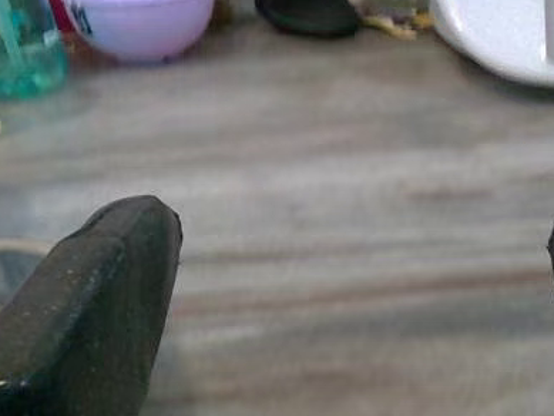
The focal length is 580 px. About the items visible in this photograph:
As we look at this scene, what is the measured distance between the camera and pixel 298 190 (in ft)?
1.027

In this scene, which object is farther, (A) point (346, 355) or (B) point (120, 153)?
(B) point (120, 153)

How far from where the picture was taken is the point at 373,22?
0.593m

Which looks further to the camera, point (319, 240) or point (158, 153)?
point (158, 153)

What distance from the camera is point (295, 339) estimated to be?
21.3cm

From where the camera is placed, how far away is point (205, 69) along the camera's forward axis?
51.8cm

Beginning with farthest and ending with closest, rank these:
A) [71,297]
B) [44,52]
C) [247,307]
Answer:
[44,52]
[247,307]
[71,297]

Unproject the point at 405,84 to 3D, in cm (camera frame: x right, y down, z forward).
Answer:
(10.2, -9.8, 45.3)

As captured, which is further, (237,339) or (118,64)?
(118,64)

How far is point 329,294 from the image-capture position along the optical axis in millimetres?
234

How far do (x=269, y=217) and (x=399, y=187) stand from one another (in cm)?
7.4

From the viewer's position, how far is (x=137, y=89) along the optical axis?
0.481 m

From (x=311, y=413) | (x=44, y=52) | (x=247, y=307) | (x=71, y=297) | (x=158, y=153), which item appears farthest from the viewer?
(x=44, y=52)

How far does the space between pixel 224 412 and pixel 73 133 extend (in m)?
0.278

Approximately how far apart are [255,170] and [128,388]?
0.263m

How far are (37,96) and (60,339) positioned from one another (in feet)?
1.518

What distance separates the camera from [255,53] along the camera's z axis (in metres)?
0.554

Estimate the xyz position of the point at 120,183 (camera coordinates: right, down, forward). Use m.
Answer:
(-0.089, -0.014, 0.335)

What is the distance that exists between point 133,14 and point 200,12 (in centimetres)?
6.4

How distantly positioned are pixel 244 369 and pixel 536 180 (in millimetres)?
197

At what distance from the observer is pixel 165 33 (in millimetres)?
512

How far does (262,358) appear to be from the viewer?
206 millimetres

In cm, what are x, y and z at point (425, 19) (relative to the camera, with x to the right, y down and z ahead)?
(15.0, -19.1, 57.5)
